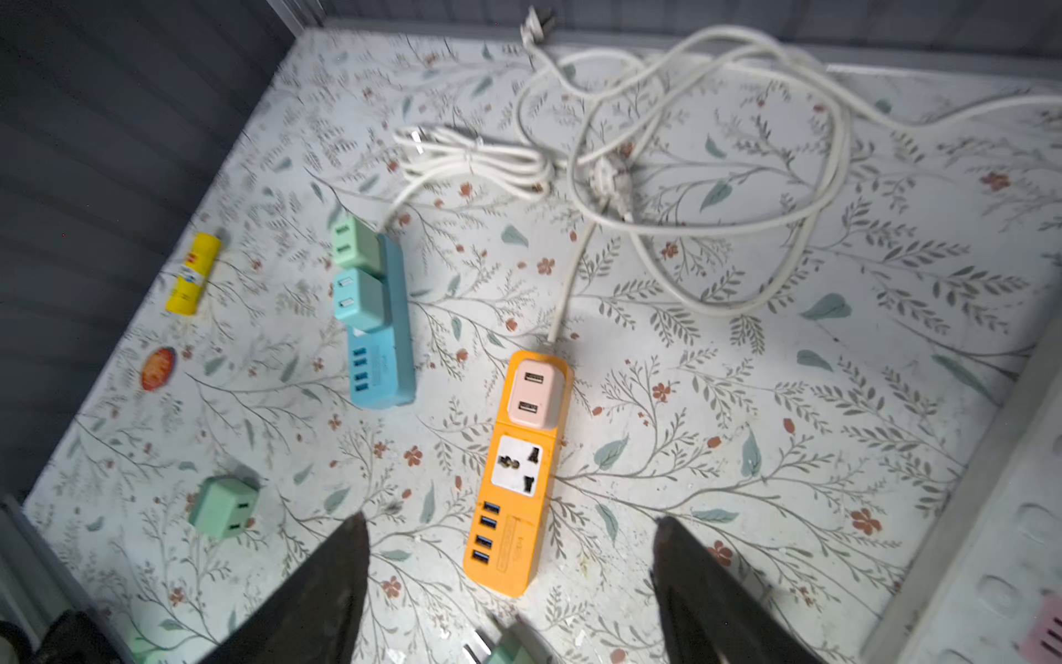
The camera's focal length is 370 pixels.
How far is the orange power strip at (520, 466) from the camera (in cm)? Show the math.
True span ≈ 15.8 cm
Endpoints: (494, 590), (544, 355)
Span in pixels = √((544 - 494)² + (590 - 355)²) = 240 px
Distance from the camera = focal length × true span / span in pixels = 370 × 15.8 / 240 = 24.4 cm
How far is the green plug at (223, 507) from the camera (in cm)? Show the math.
True span ≈ 4.9 cm
Endpoints: (198, 497), (249, 518)
Span in pixels = √((249 - 198)² + (518 - 497)²) = 55 px
Distance from the camera = focal length × true span / span in pixels = 370 × 4.9 / 55 = 33.0 cm
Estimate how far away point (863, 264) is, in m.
0.275
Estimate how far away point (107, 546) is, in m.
0.398
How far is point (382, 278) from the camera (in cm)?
35.5
